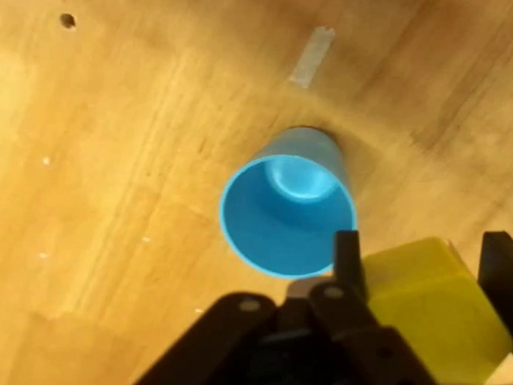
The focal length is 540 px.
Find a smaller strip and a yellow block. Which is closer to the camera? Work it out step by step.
Smaller strip: at (312, 56), depth ~ 34.4 cm
Yellow block: at (436, 315), depth ~ 14.2 cm
Compare the depths: 14.2 < 34.4
Closer: yellow block
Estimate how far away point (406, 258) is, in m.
0.16
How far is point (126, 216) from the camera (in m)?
0.41
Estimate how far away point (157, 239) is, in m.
0.42
